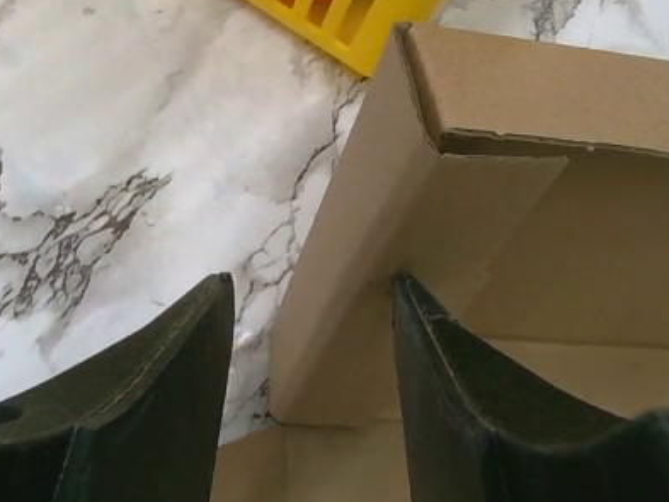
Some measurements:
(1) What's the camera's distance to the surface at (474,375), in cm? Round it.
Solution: 9 cm
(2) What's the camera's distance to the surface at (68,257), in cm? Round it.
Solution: 22 cm
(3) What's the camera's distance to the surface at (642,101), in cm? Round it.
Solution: 14 cm
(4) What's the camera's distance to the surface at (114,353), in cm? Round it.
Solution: 10 cm
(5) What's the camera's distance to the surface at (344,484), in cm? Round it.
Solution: 22 cm
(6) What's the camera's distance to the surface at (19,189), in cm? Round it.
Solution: 23 cm
